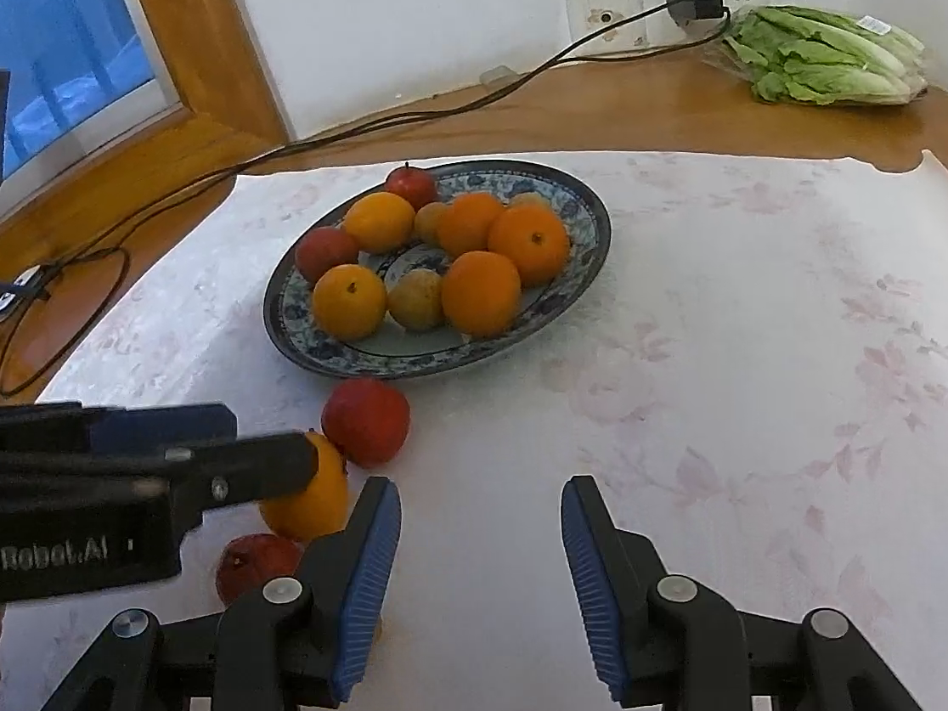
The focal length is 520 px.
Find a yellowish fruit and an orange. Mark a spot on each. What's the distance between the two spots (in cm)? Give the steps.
Yellowish fruit: at (414, 301), depth ≈ 21.7 cm
Orange: at (480, 294), depth ≈ 20.1 cm
Difference across the image ≈ 2.8 cm
Depth difference = 21.7 − 20.1 = 1.6 cm
Total distance = √(difference across the image² + depth difference²) = √(2.8² + 1.6²) = 3.2 cm
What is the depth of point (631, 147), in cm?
34.2
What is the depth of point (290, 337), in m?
0.233
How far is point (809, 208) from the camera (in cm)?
24.1
